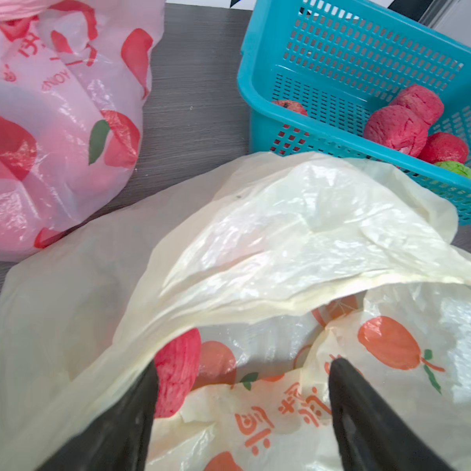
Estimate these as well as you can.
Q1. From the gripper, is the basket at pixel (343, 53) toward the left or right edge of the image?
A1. right

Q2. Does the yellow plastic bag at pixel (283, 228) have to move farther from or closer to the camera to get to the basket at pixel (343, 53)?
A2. farther

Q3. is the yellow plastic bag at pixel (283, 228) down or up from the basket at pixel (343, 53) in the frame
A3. down

